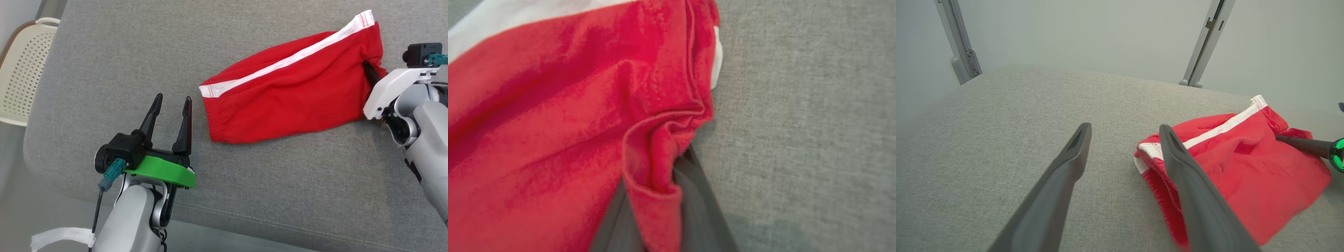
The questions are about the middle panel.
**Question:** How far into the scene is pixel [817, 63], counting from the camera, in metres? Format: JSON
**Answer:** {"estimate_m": 0.099}

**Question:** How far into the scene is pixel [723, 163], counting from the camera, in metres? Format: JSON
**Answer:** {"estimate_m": 0.091}

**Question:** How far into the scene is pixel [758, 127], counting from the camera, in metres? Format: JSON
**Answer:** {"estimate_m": 0.093}

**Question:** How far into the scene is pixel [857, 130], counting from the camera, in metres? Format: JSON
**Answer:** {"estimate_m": 0.088}

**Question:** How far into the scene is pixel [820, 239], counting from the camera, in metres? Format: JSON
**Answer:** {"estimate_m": 0.079}

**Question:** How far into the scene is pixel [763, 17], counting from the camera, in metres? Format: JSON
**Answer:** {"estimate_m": 0.112}

